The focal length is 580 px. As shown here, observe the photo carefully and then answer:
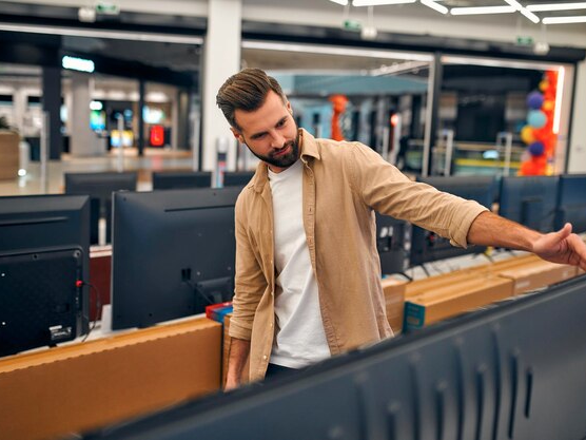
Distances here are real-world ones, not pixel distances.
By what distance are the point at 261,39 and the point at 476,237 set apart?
6.37 meters

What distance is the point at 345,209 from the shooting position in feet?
4.80

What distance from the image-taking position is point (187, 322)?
1957 mm

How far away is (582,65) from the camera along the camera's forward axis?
8.55m

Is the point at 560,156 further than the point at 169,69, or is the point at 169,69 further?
the point at 169,69

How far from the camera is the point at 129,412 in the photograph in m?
1.72

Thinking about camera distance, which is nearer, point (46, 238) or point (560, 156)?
point (46, 238)

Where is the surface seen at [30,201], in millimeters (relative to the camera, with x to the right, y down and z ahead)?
(-786, -57, 1726)

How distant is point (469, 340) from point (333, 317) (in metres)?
0.79

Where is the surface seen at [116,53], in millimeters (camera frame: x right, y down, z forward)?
(-3718, -3507, 12166)

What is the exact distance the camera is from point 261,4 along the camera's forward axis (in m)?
7.06

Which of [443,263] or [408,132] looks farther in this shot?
[408,132]

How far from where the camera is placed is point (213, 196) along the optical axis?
6.81ft

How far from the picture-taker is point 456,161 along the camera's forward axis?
14155mm

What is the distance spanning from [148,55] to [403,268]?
9.87 meters

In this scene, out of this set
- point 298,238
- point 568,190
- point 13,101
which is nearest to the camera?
point 298,238

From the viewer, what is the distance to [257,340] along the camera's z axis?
1.55 meters

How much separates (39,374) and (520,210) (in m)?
3.07

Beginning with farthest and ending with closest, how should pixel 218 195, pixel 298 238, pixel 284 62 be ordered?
1. pixel 284 62
2. pixel 218 195
3. pixel 298 238

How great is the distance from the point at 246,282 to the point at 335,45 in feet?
20.2

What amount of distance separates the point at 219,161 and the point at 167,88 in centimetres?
2163

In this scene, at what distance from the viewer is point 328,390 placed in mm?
547

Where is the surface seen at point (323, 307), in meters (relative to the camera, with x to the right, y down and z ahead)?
(0.08, 0.22, 1.46)
